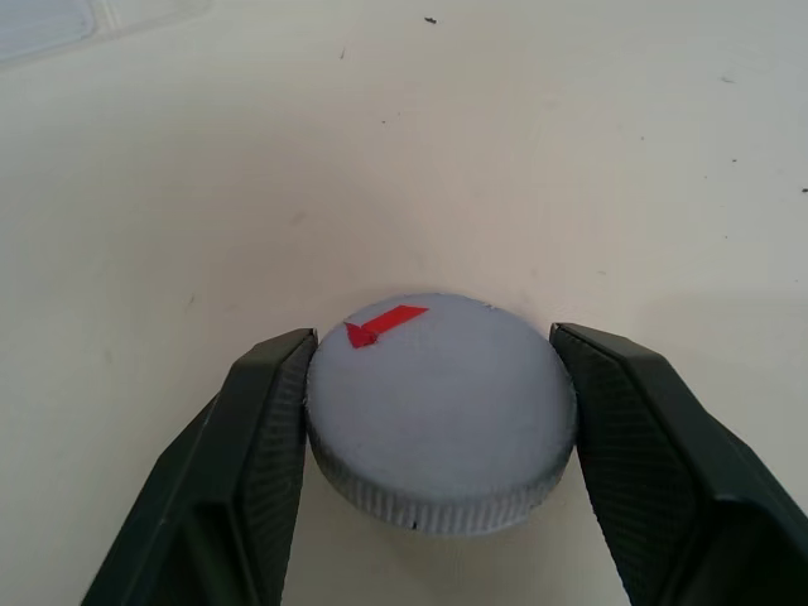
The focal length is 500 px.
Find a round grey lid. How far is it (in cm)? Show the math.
Pixel: (441, 407)
Opposite edges: (307, 414), (576, 414)
Size in the image = 576 - 307 = 269 px
True size ~ 4.5 cm
Depth = focal length * true size / size in the image = 500 * 4.5 / 269 = 8.4 cm
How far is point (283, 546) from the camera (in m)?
0.07
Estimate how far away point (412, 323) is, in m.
0.10
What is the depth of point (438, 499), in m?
0.07
